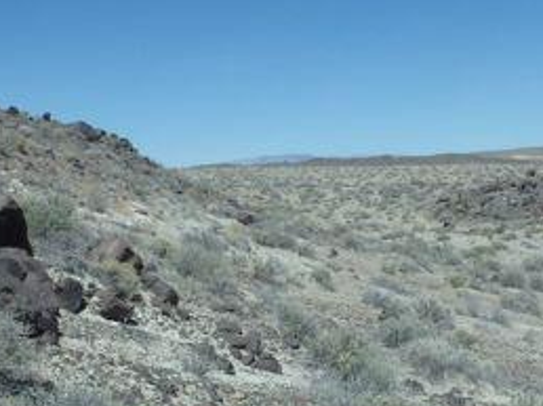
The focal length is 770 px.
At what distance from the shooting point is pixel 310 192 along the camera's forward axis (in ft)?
182

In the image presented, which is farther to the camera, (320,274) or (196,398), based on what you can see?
(320,274)

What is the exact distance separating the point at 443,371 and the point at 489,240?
21778 millimetres

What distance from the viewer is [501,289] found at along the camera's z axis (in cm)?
2028

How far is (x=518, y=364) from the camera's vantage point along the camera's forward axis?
462 inches

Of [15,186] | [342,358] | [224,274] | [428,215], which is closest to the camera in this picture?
[342,358]

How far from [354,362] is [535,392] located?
2.79 metres

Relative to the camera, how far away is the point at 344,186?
62.4 m

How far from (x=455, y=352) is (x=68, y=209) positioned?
7.25 metres

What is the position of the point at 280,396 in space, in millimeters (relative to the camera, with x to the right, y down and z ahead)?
(99, 1982, 7640)

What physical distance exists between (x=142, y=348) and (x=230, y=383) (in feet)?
3.51

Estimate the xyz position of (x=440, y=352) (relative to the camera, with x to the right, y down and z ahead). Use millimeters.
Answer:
(2321, 2051, 10266)

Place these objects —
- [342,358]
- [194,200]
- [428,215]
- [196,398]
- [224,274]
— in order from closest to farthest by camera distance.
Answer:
[196,398] < [342,358] < [224,274] < [194,200] < [428,215]

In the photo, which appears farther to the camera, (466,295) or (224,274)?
(466,295)

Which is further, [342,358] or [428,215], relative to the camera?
[428,215]

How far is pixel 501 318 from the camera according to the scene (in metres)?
15.4

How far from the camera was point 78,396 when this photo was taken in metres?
5.82

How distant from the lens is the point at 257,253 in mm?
18180

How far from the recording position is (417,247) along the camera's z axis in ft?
86.7

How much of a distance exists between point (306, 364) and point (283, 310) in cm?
184

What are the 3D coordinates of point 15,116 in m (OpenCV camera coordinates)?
(-9.51, -3.12, 29.29)

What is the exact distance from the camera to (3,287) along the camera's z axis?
24.4 feet

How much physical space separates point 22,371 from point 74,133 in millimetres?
25943
